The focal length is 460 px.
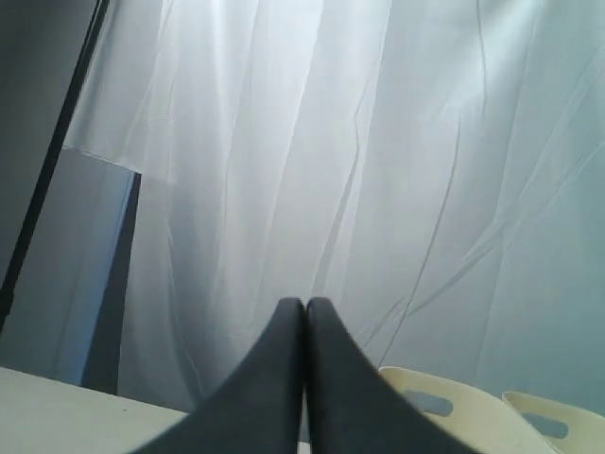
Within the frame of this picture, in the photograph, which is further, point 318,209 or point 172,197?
point 172,197

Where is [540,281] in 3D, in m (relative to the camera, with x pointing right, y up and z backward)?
(0.420, -0.133, -0.827)

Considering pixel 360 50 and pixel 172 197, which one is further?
pixel 172 197

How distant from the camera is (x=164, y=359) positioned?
0.943 metres

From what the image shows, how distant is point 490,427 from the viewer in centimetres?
63.5

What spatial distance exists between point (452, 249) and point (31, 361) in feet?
3.099

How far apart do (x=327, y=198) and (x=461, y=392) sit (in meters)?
0.372

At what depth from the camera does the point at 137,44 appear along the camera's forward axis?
87.3 cm

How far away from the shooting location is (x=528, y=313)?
0.831 m

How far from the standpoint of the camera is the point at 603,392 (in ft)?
2.718

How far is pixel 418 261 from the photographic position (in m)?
0.834

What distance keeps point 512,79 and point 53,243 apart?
39.01 inches

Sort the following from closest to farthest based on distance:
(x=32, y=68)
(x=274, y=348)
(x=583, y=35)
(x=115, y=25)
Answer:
(x=274, y=348)
(x=583, y=35)
(x=115, y=25)
(x=32, y=68)

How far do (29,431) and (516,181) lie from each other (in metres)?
0.804

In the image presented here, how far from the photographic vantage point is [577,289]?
824 mm

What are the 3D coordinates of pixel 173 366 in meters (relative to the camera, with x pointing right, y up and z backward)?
(-0.256, -0.322, -0.937)

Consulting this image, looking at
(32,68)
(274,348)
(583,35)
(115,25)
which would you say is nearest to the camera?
(274,348)

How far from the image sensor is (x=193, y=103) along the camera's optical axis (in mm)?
866

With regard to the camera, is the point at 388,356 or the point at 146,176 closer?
the point at 388,356

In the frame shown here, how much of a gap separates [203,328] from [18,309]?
464 millimetres

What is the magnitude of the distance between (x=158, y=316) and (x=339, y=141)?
50.2 cm

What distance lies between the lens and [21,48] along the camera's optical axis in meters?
0.991

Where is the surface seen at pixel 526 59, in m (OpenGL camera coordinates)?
(0.384, 0.250, -0.804)
